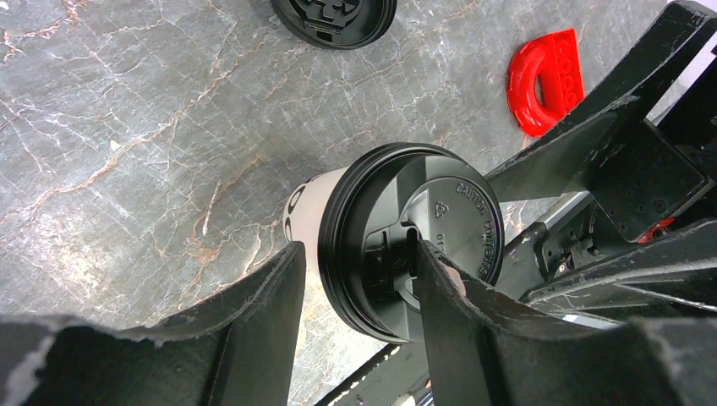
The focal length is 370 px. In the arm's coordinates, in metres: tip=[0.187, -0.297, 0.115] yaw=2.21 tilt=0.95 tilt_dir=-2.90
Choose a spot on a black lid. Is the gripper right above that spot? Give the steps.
Black lid: pixel (336, 24)
Spot straight below the gripper: (359, 249)
Offset right in the picture ≈ 0.032 m (measured in the arm's xy plane; from this camera angle, the point appears left of the landing spot)
Offset up in the picture ≈ 0.134 m
Picture right, in the arm's axes = (cos(yaw), sin(yaw)) = (cos(2.21), sin(2.21)) = (-0.597, 0.803)
Picture up, in the arm's axes = (-sin(yaw), cos(yaw)) = (-0.803, -0.597)
Move = offset right × picture right + offset up × picture up = 0.032 × (-0.597, 0.803) + 0.134 × (-0.803, -0.597) = (-0.127, -0.054) m
Target = tip + move = (0.187, -0.297) + (-0.127, -0.054) = (0.060, -0.351) m
Distance to move = √((-0.127)² + (-0.054)²) = 0.138 m
Lined up (within 0.02 m)? 0.138 ≥ 0.02, so no
